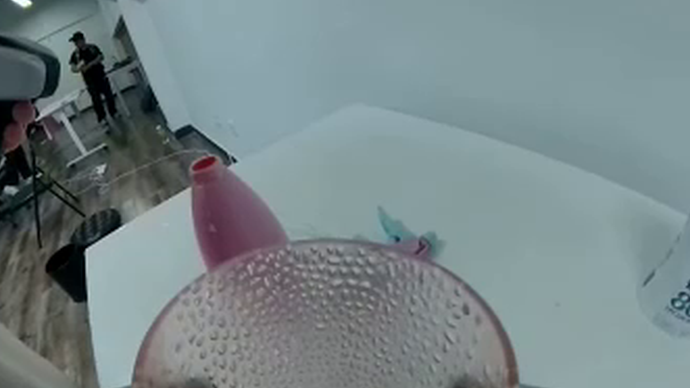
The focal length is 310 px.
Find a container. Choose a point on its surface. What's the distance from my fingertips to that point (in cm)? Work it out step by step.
Where the fingertips would meet: pixel (308, 376), depth ≈ 10.7 cm
Container: pixel (226, 213), depth ≈ 24.8 cm
Forward = object depth − fingertip depth = 24.8 − 10.7 = 14.1 cm
Right of the fingertips ≈ -7.5 cm
Down from the fingertips ≈ -6.5 cm
Distance = √(forward² + right² + down²) = √(14.1² + (-7.5)² + (-6.5)²) = 17.2 cm
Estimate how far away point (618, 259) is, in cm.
25.6
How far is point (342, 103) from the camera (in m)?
0.813
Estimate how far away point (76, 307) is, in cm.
148.8
